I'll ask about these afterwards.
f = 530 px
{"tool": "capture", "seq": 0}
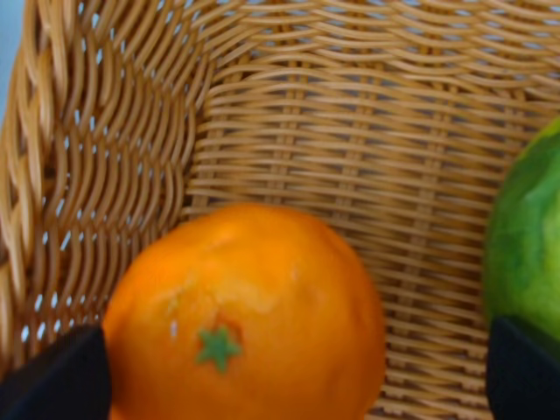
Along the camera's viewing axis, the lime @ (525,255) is 14.6 centimeters out.
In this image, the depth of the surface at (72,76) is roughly 14.6 centimeters.
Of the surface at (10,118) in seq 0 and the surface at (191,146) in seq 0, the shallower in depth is the surface at (10,118) in seq 0.
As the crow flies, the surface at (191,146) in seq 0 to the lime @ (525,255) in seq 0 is 12.0 centimeters.
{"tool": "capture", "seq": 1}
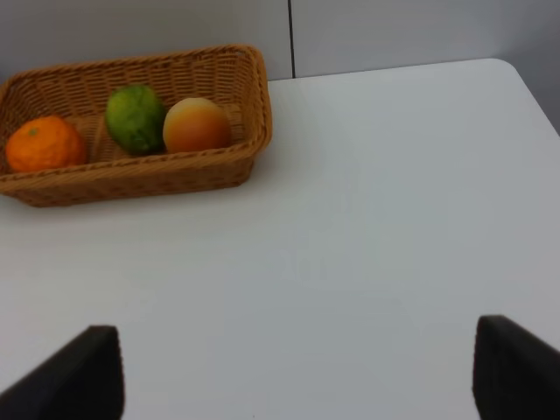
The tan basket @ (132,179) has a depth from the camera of 51.6 centimeters.
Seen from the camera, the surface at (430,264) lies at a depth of 46.9 centimeters.
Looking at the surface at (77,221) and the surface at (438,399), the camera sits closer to the surface at (438,399).
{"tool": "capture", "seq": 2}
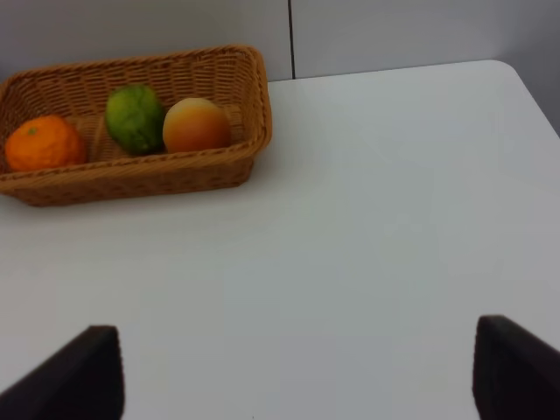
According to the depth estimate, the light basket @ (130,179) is 51.5 centimeters from the camera.
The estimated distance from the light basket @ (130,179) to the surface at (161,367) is 18.8 centimeters.
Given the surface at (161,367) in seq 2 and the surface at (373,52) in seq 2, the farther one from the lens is the surface at (373,52) in seq 2.
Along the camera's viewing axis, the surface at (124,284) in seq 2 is 47.6 centimeters out.
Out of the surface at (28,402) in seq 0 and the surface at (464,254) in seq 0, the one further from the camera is the surface at (464,254) in seq 0.
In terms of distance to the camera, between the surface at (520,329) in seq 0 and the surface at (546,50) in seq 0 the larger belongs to the surface at (546,50) in seq 0.
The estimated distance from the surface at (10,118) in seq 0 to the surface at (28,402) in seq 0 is 7.9 centimeters.
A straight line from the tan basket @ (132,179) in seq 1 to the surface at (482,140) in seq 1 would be 37.0 centimeters long.
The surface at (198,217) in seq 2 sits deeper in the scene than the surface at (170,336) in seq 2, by 9.1 centimeters.
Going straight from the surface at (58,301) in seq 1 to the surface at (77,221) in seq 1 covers 9.5 centimeters.
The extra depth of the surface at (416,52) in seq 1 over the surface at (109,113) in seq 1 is 11.7 centimeters.
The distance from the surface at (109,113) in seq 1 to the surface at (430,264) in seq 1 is 35.4 centimeters.
